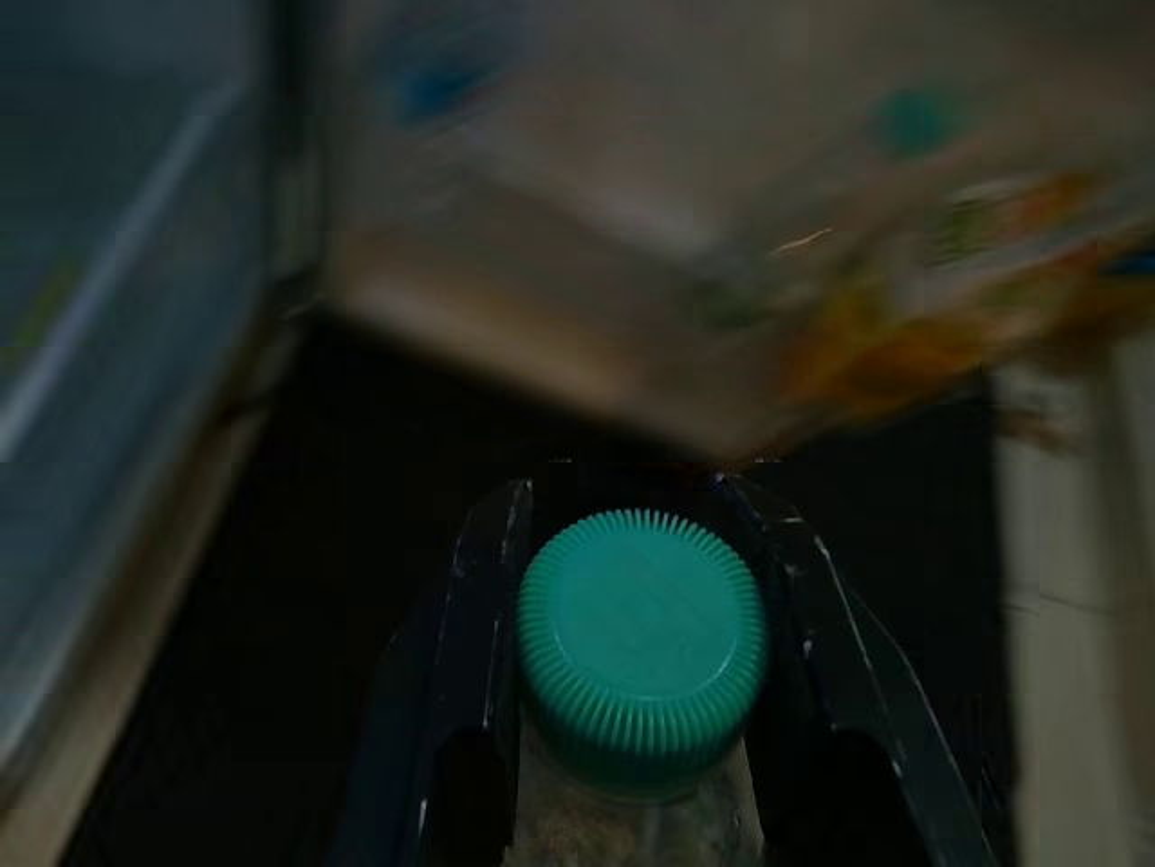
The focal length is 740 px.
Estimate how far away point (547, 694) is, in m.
0.074
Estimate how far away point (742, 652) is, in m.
0.076
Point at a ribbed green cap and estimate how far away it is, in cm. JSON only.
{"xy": [643, 642], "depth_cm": 7.6}
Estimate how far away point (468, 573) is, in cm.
7.9
